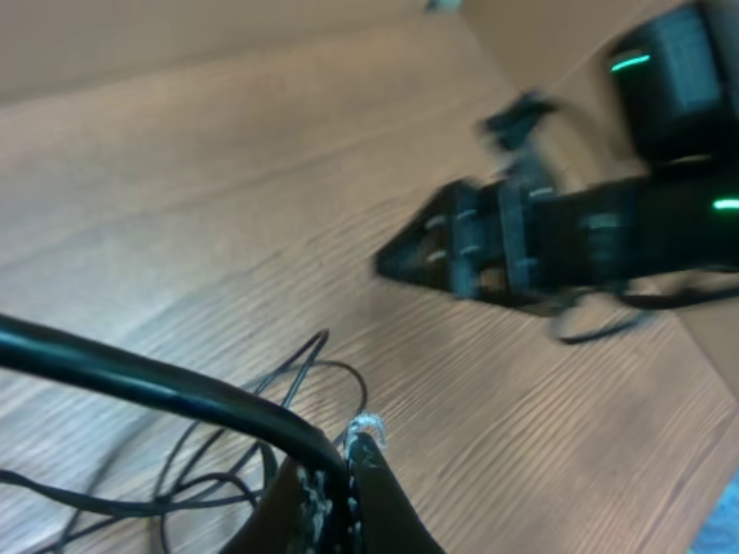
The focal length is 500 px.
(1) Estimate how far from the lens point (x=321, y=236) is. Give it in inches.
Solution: 22.4 inches
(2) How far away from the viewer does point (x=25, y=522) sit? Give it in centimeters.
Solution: 36.4 centimeters
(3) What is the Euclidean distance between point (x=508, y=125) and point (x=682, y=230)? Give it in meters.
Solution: 0.127 meters
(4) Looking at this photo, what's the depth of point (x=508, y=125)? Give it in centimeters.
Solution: 32.9 centimeters
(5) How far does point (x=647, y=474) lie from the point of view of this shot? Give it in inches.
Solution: 25.3 inches
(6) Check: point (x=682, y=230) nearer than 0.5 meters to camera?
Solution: yes
